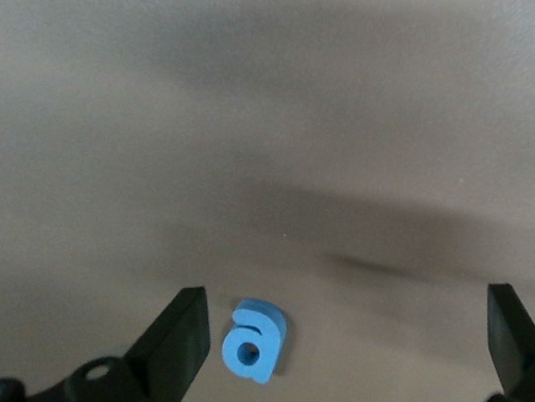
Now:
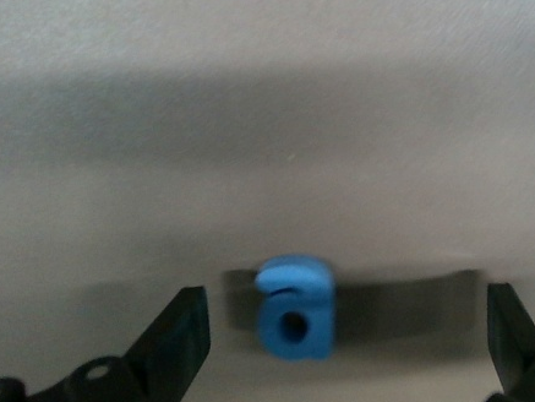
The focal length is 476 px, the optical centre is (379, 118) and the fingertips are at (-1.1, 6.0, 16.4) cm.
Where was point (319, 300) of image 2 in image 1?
[271, 342]
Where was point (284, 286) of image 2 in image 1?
[250, 324]
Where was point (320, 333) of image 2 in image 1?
[266, 363]
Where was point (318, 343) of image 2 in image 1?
[263, 370]
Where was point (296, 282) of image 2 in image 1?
[259, 325]
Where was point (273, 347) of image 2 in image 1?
[230, 362]
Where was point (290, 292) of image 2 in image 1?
[253, 329]
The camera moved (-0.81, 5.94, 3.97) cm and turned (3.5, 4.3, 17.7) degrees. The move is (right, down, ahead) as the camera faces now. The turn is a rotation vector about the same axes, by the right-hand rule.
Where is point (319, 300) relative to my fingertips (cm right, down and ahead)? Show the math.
In image 1: (271, 342)
Lens distortion: small
Corrected for the turn = (271, 342) rotated by (-3.5, -4.3, -17.7) degrees = (311, 411)
Shift in y = 411 - 300 = 111 px
Pixels from centre = 411 - 118 = 293 px
Depth = (focal length × move down - pixels from centre × move ahead) / shift = (476 × 5.94 - 293 × 3.97) / 111 = (2827.44 - 1163.21) / 111 = 1664.23 / 111 = 15.0 cm
Right of the camera = (x - centre x) × depth / focal length = (319 - 379) × 15.0 / 476 = -1.9 cm
Down from the camera = (y - centre y) × depth / focal length = (300 - 118) × 15.0 / 476 = 5.7 cm
Offset = (right, down, depth) - fingertips = (-1.9, 5.7, 15.0) - (-1.1, 6.0, 16.4) = (-0.8, -0.3, -1.4) cm
Would the fingertips close on that exact spot? yes
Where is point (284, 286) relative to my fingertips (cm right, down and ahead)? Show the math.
In image 1: (250, 324)
Lens distortion: small
Corrected for the turn = (250, 324) rotated by (-3.5, -4.3, -17.7) degrees = (284, 400)
Shift in y = 400 - 286 = 114 px
Pixels from centre = 400 - 118 = 282 px
Depth = (focal length × move down - pixels from centre × move ahead) / shift = (476 × 5.94 - 282 × 3.97) / 114 = (2827.44 - 1119.54) / 114 = 1707.9 / 114 = 15.0 cm
Right of the camera = (x - centre x) × depth / focal length = (284 - 379) × 15.0 / 476 = -3.0 cm
Down from the camera = (y - centre y) × depth / focal length = (286 - 118) × 15.0 / 476 = 5.3 cm
Offset = (right, down, depth) - fingertips = (-3.0, 5.3, 15.0) - (-1.1, 6.0, 16.4) = (-1.9, -0.7, -1.4) cm
Would the fingertips close on that exact spot? yes
